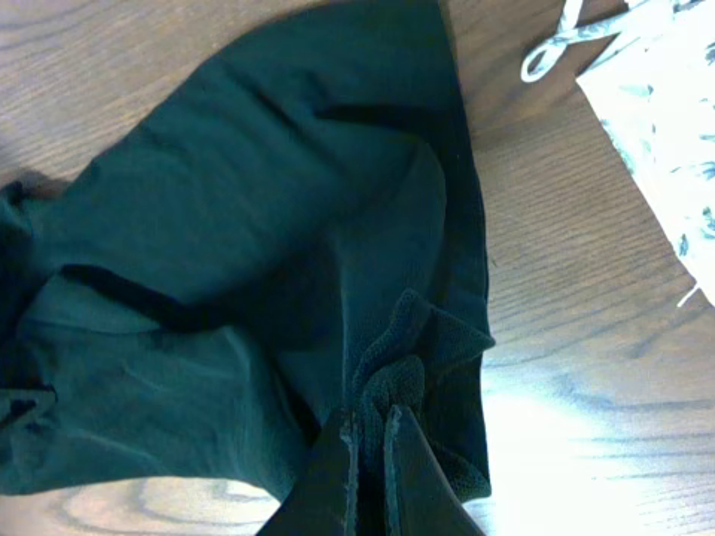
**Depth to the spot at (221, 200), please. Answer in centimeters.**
Roughly 38.6cm from the viewpoint.

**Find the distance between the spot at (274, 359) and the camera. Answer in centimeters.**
38.2cm from the camera.

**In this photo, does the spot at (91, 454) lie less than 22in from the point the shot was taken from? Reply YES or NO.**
YES

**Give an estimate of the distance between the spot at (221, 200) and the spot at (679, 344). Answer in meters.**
Straight line: 0.349m.

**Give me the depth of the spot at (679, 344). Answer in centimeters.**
Estimated at 31.7cm.

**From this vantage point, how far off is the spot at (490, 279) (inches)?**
About 13.6in from the camera.

